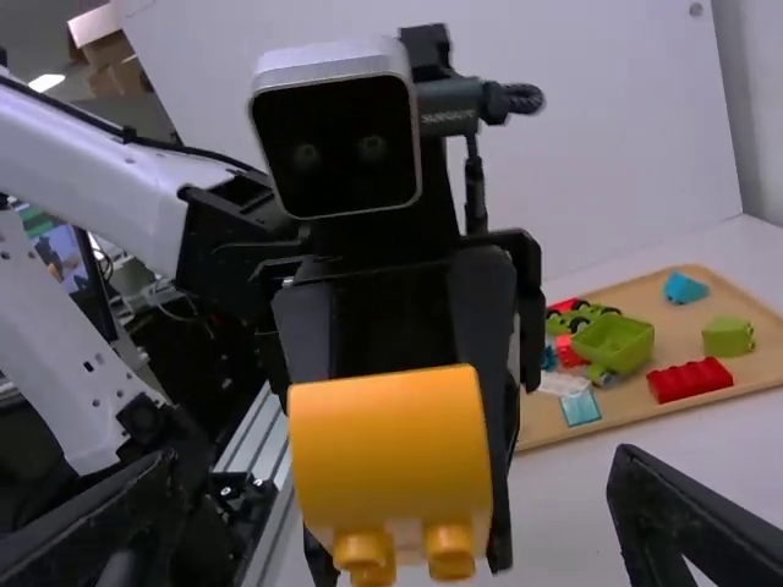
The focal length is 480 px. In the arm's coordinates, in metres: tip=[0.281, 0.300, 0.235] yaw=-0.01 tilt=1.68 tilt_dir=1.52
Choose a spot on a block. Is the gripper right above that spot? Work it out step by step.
Block: pixel (392, 454)
Spot straight below the gripper: below the picture
Gap right in the picture ≈ 0.006 m
Gap up in the picture ≈ -0.015 m (measured parallel to the ground, though from here the point appears above the landing spot)
Picture right, in the arm's axes = (cos(yaw), sin(yaw)) = (cos(-0.01), sin(-0.01)) = (1.000, -0.010)
Picture up, in the arm's axes = (-sin(yaw), cos(yaw)) = (0.010, 1.000)
Move = gap right · picture right + gap up · picture up = 0.006 · (1.000, -0.010) + (-0.015) · (0.010, 1.000) = (0.006, -0.015) m
Target = tip + move = (0.281, 0.300) + (0.006, -0.015) = (0.287, 0.285) m
Distance to move = √(0.006² + (-0.015)²) = 0.016 m
Lined up (within 0.02 m)? 0.016 < 0.02, so yes
